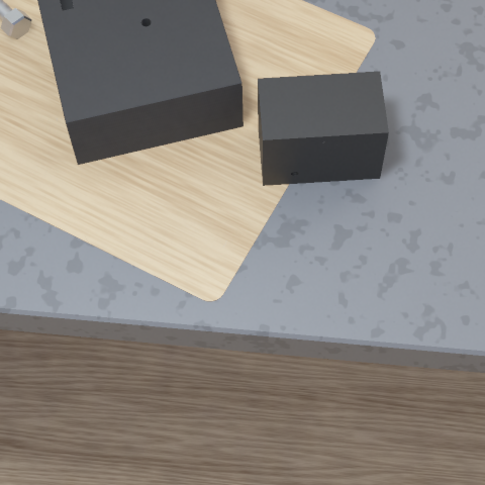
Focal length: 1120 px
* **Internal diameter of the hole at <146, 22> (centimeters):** 0.6
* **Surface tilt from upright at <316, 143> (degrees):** 0
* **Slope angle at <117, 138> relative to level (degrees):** 90
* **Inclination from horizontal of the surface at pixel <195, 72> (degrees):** 0
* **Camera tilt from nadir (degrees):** 26
